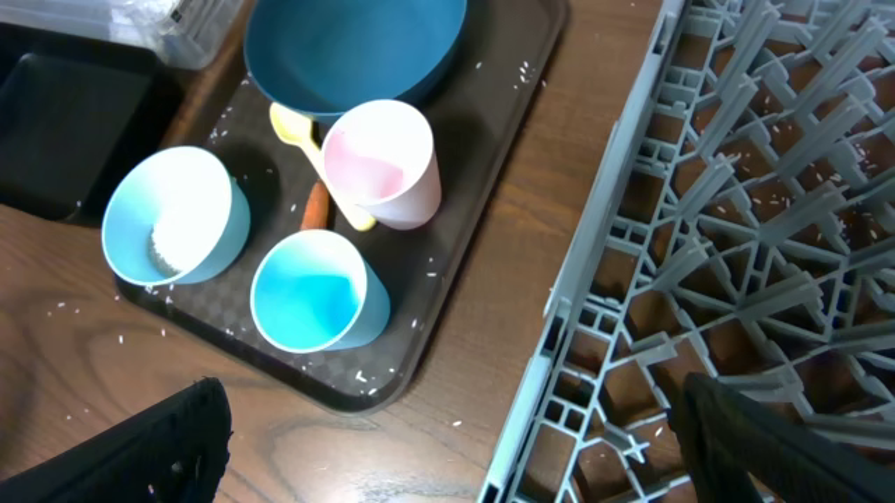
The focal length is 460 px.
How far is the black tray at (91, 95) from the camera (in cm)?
47.5
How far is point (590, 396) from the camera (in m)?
0.297
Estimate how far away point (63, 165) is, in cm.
46.5
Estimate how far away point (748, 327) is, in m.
0.290
